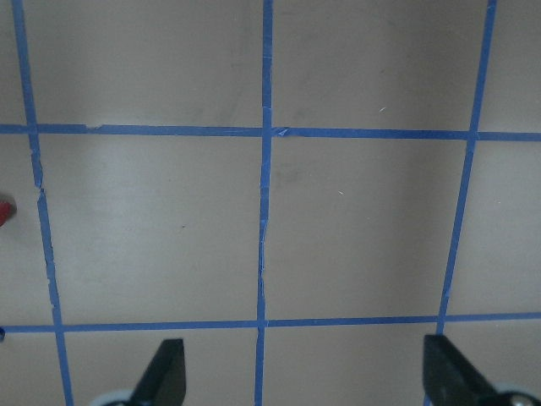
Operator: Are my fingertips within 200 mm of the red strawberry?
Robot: No.
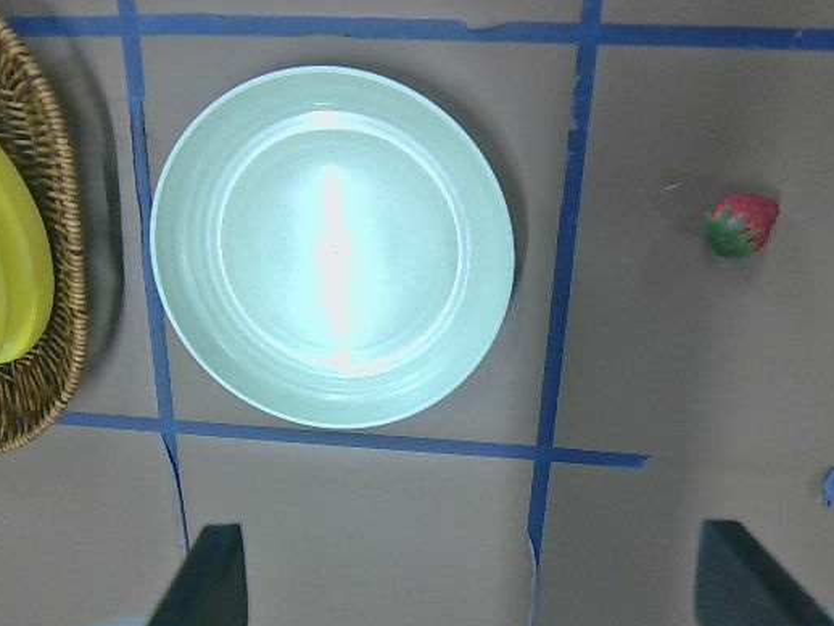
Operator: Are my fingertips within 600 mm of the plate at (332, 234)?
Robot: Yes.
